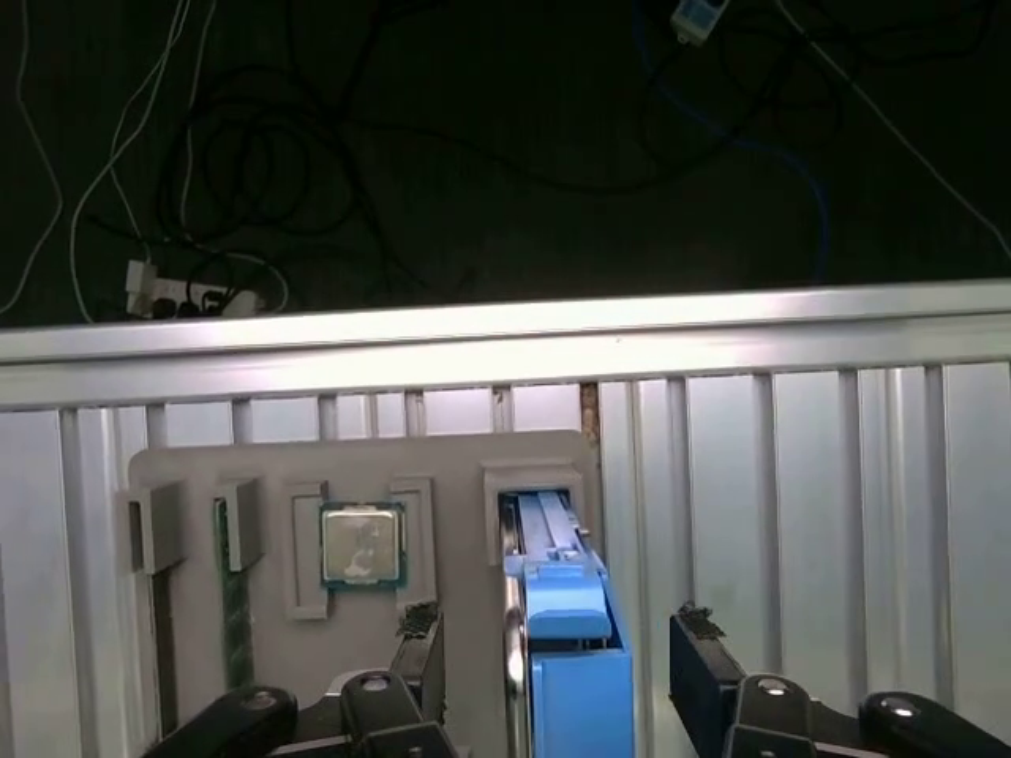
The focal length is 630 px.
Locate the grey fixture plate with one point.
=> (474,458)
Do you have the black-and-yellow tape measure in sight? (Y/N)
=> N.
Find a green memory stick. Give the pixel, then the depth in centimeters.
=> (239,592), 26cm
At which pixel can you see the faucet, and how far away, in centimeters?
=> Faucet not visible.
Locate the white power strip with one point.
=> (195,291)
